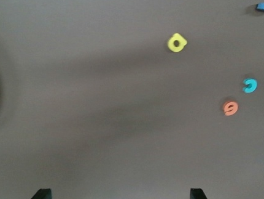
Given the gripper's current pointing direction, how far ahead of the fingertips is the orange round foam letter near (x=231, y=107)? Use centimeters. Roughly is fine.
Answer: 27 cm
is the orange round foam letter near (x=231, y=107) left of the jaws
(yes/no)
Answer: No
